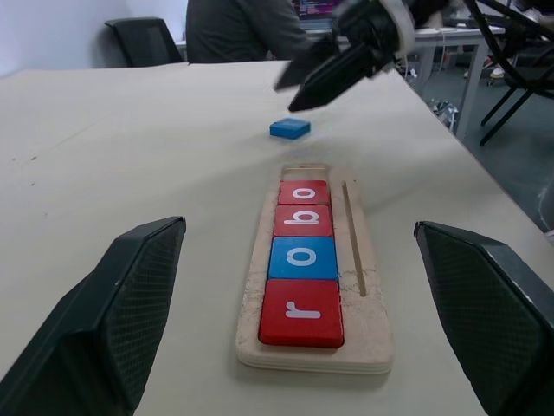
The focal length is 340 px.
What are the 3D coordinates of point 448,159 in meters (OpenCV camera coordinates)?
(0.139, -0.041, 0.272)

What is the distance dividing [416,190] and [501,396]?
7.36 inches

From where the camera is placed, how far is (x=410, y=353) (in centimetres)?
13.2

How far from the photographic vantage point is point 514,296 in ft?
0.205

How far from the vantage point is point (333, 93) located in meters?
0.264

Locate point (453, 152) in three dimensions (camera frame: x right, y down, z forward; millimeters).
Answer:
(149, -49, 284)

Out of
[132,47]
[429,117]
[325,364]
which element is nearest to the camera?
[325,364]

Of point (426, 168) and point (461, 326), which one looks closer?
point (461, 326)

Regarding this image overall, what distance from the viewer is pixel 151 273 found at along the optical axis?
0.075m

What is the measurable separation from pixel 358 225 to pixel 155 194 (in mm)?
147

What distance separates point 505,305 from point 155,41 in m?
1.336

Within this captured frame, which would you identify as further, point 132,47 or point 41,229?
point 132,47

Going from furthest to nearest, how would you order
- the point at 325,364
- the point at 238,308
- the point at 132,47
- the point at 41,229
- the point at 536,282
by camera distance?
the point at 132,47
the point at 41,229
the point at 238,308
the point at 325,364
the point at 536,282

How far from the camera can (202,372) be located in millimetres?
129

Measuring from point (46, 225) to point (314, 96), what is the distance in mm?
210

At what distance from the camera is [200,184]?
0.841 ft

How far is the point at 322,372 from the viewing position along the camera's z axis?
122 millimetres

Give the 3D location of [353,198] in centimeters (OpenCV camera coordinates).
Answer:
(4.8, -0.8, 21.3)

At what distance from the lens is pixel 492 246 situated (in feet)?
0.243

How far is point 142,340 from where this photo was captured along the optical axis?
0.230 ft

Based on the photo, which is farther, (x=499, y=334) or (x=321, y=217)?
(x=321, y=217)

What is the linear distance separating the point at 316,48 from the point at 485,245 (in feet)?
0.898

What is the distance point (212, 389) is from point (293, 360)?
31 millimetres
